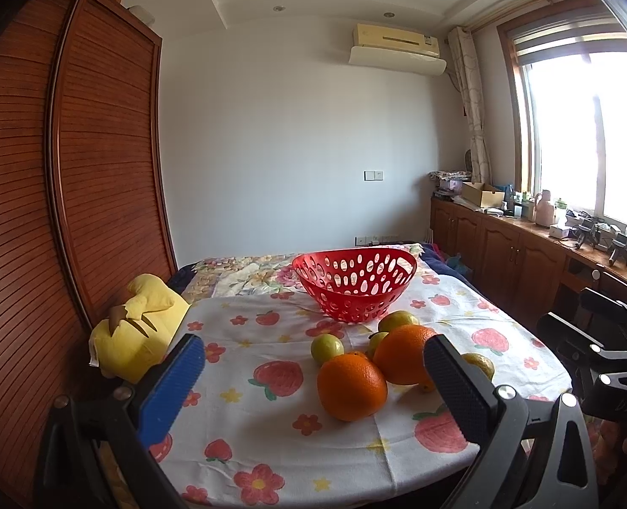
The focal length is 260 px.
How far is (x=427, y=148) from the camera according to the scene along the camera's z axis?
2127mm

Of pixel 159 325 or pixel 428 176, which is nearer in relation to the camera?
pixel 159 325

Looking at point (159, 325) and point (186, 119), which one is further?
point (186, 119)

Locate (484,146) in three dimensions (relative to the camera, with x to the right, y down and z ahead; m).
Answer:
(1.461, -0.944, 1.741)

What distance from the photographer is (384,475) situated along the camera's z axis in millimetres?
195

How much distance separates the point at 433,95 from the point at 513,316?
2.024 m

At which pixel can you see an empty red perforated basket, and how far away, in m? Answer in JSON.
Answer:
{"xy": [355, 284], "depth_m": 0.606}

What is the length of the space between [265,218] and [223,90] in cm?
124.5

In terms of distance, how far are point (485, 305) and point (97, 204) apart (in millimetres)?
1203

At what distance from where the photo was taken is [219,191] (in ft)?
7.062

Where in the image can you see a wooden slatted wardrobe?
(63,218)

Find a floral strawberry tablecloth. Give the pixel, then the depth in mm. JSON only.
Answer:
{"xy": [275, 409], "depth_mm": 297}

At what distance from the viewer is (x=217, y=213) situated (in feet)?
7.274

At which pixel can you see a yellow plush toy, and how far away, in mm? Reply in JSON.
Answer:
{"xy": [138, 328], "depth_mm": 554}

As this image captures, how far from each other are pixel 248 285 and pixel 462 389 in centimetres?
124.0

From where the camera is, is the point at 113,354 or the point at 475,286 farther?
the point at 475,286

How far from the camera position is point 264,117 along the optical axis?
196.5cm

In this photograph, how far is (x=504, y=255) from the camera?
137.3 cm

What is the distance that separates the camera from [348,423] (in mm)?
271

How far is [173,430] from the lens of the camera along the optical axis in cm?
24.5

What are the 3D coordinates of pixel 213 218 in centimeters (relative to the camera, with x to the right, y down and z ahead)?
(-90.7, -33.4, 222.6)
